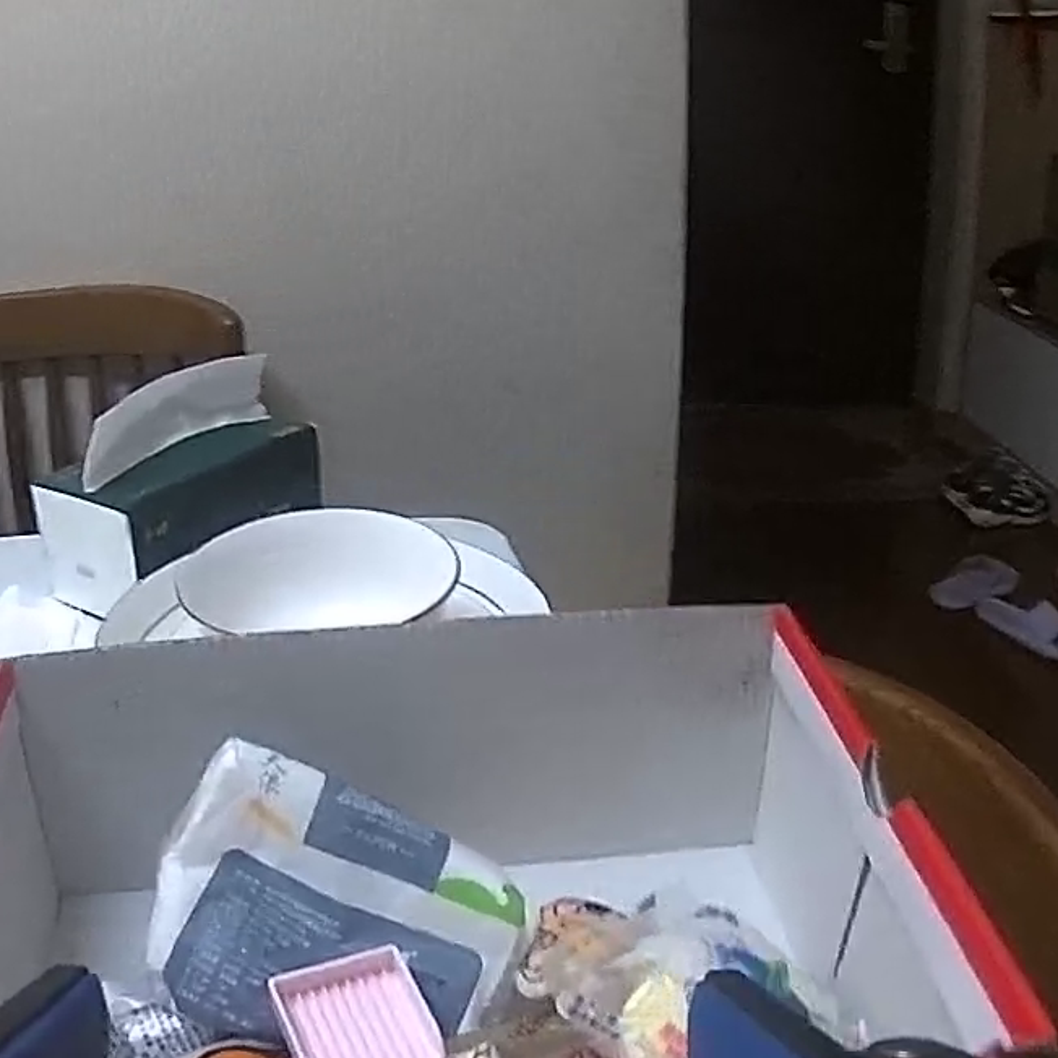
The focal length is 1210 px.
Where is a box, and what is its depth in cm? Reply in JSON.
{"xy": [216, 479], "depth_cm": 63.6}
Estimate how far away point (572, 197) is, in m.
1.251
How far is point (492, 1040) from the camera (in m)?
0.355
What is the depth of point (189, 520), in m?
0.628
